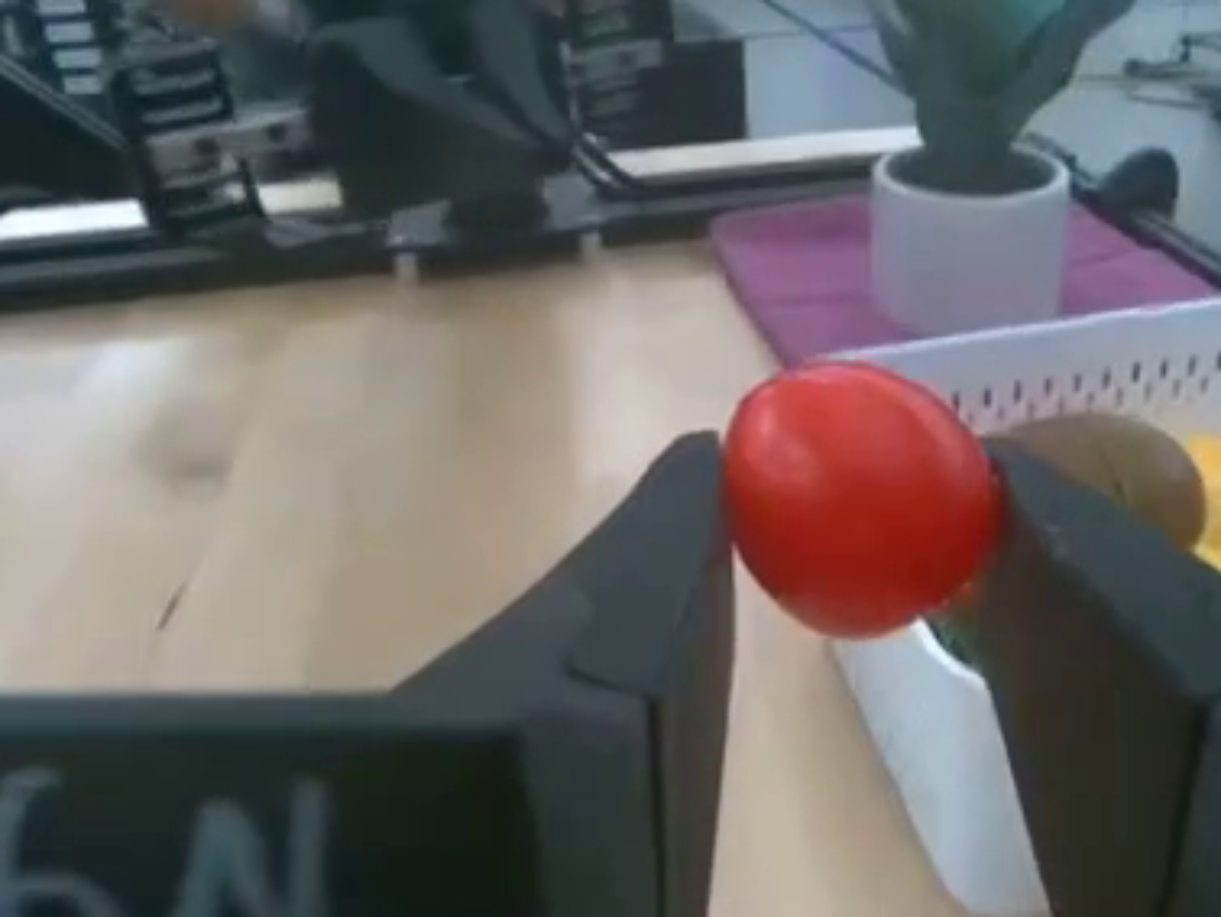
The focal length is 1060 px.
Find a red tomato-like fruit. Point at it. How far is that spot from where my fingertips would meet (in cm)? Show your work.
Where the fingertips would meet: at (850, 513), depth ≈ 10.9 cm
Red tomato-like fruit: at (856, 464), depth ≈ 9.5 cm
Ahead = object depth - fingertip depth = 9.5 - 10.9 = -1.4 cm
Right of the fingertips ≈ -0.1 cm
Down from the fingertips ≈ -0.7 cm
Distance = sqrt(ahead^2 + right^2 + down^2) = sqrt((-1.4)^2 + (-0.1)^2 + (-0.7)^2) = 1.6 cm
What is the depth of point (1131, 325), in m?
0.353
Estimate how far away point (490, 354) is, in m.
0.525
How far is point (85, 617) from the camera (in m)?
0.360
